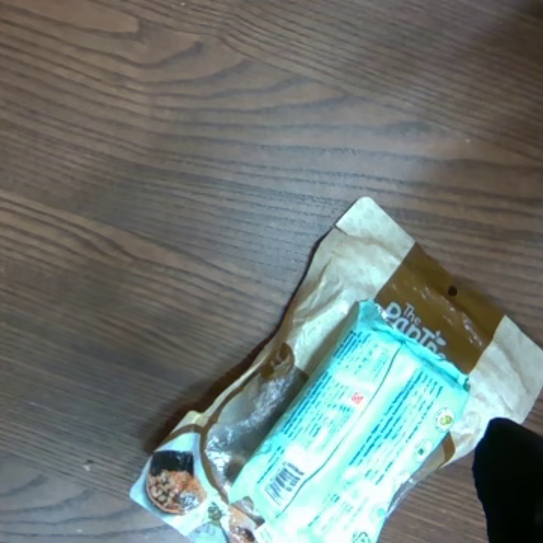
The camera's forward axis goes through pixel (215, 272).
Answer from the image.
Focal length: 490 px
### Relative to the gripper's fingertips, what are the x, y and z of the small barcode? Camera axes x right, y up, z forward; units mm.
(37, -76, 160)

### Suppose the fingertips of the gripper sit at the origin. Along the camera axes, x right, y up, z forward, where is the teal packet, in mm?
(84, -37, 157)

